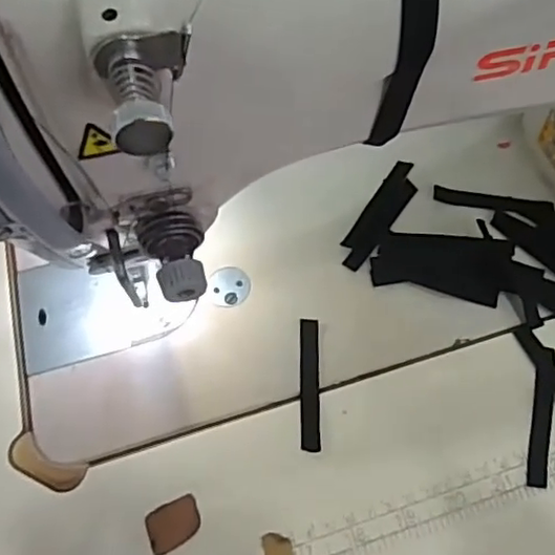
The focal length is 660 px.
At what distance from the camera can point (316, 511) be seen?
32.4cm

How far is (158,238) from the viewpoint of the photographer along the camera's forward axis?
251 mm

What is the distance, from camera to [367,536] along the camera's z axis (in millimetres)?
317

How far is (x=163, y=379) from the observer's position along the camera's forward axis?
0.362 meters

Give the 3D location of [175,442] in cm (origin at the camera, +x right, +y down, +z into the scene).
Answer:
(-5.0, 8.3, 34.6)

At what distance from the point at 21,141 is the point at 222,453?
19.1 centimetres

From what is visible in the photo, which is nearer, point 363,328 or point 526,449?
point 526,449

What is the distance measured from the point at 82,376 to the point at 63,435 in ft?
0.104

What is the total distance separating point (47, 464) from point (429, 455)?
0.190m

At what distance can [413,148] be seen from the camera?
1.338ft

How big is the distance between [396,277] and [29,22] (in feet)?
0.813

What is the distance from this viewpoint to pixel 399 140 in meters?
0.411

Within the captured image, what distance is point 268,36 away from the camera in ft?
0.607

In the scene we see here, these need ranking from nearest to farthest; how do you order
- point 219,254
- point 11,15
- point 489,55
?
point 11,15 → point 489,55 → point 219,254

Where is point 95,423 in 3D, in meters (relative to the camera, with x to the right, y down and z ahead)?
(-0.091, 0.074, 0.353)

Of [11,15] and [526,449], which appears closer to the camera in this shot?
[11,15]

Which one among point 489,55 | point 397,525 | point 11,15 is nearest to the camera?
point 11,15

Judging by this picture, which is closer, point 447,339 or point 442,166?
point 447,339

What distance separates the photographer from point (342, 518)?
0.322m

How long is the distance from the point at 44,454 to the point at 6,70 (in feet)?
0.720

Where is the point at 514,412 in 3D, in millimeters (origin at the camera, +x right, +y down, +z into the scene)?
(125, 71, 336)

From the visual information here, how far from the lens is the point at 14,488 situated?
0.342 metres

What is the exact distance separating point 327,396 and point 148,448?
9.4 centimetres
